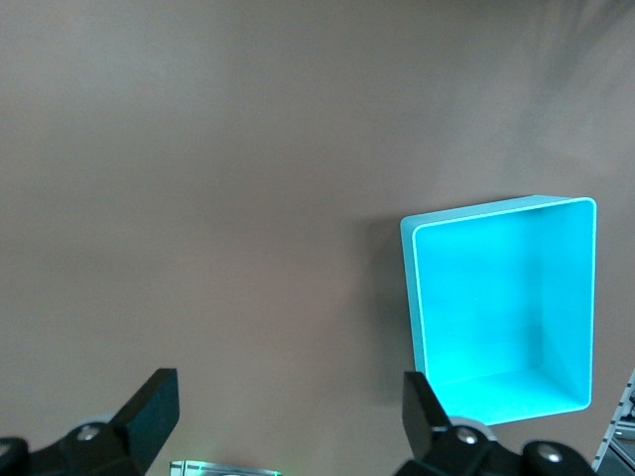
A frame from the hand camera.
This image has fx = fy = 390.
Estimate the real-world distance between the surface at x=329, y=169 and the box near x=501, y=302. [metres] No need to be exact.
Answer: 0.36 m.
I want to know how far the box near x=501, y=302 is from the camera. [metres] No need to be exact.
Answer: 0.63 m.
what is distance of the surface at x=329, y=169 to the camera
[metres] No need to be exact.
Answer: 0.56 m.
What distance separates the surface at x=147, y=161 from the camera, in metres? No need to be exact.
Answer: 0.54 m.
Which is farther out, the surface at x=503, y=40 or the surface at x=597, y=297?
Answer: The surface at x=597, y=297.
Can you tell me which is farther away, the surface at x=166, y=114 or the surface at x=63, y=391?
Answer: The surface at x=63, y=391.
